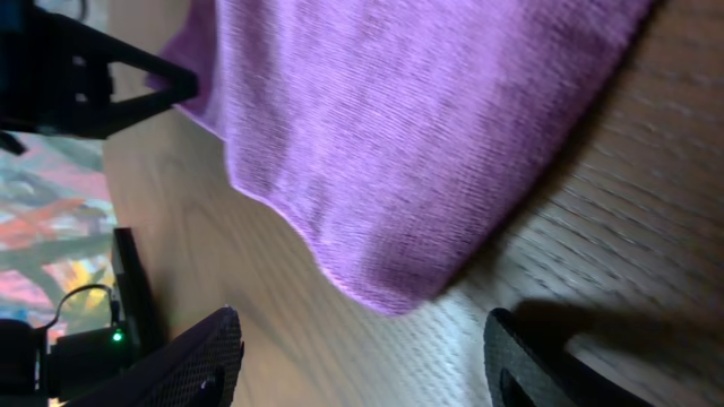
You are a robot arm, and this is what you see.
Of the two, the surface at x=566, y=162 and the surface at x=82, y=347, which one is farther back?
surface at x=82, y=347

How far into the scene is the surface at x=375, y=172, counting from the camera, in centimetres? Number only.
12.2

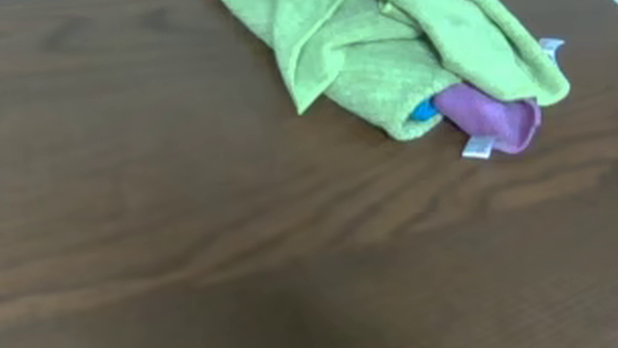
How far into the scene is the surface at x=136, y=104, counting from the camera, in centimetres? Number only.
50.7

